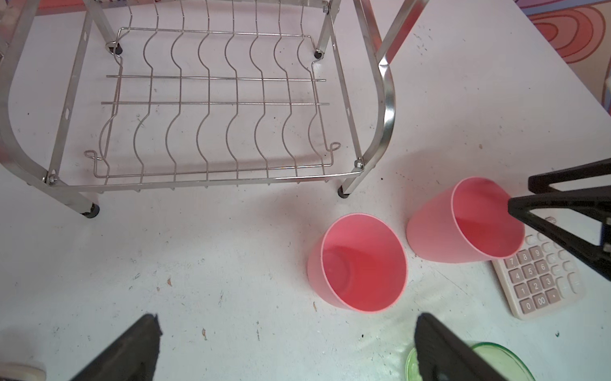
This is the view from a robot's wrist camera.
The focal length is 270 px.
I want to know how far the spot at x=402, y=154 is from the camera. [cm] around 41.8 centimeters
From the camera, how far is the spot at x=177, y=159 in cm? around 34.0 centimeters
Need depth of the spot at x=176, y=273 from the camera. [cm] around 29.9 centimeters
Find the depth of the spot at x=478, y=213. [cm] around 32.3 centimeters
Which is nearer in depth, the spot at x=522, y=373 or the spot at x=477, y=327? the spot at x=522, y=373
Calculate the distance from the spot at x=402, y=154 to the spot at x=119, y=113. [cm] around 40.4 centimeters
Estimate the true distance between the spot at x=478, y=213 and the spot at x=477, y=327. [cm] around 13.7 centimeters
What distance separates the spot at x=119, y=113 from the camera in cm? around 34.2 centimeters
